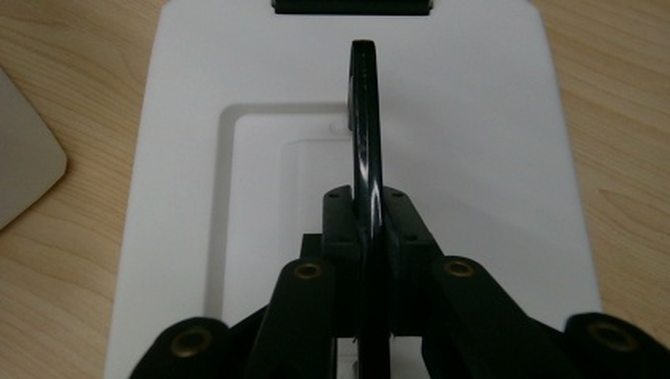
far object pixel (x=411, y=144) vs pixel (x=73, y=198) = Pixel (x=73, y=198)
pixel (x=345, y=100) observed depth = 13.7 centimeters
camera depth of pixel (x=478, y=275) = 6.7 centimeters
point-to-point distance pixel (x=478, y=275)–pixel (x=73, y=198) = 22.5 centimeters
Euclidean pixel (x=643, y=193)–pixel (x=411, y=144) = 14.2 centimeters
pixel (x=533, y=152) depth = 13.3 centimeters
